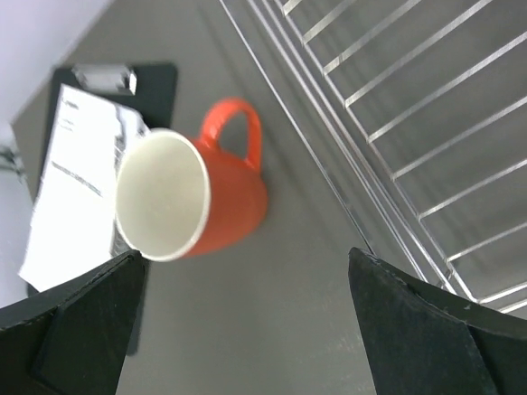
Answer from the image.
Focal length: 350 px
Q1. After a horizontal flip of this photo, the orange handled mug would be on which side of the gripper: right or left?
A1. right

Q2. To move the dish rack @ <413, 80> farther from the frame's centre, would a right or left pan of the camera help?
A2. left

